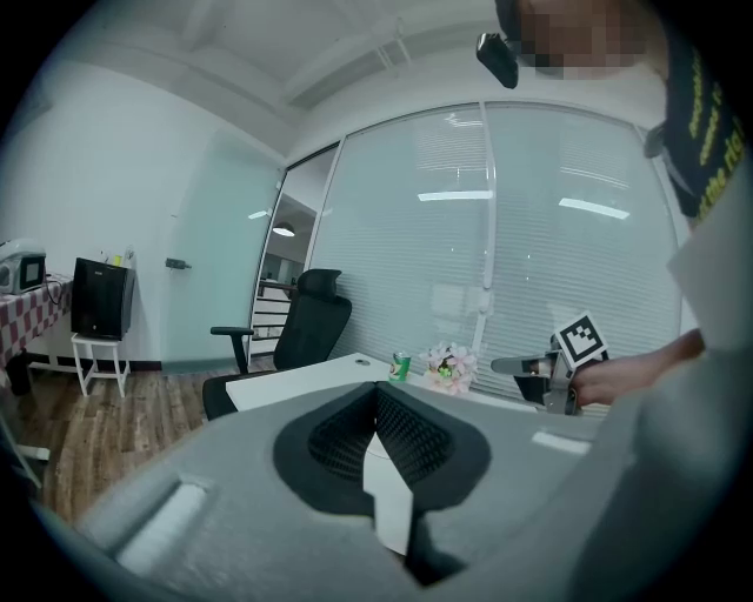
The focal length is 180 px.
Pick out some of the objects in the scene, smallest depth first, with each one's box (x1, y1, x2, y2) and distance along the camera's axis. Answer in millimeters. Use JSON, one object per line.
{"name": "pink flower bouquet", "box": [420, 342, 478, 395], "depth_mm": 448}
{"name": "green soda can", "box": [389, 352, 412, 382], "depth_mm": 590}
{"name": "black office chair", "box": [202, 269, 352, 420], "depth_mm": 926}

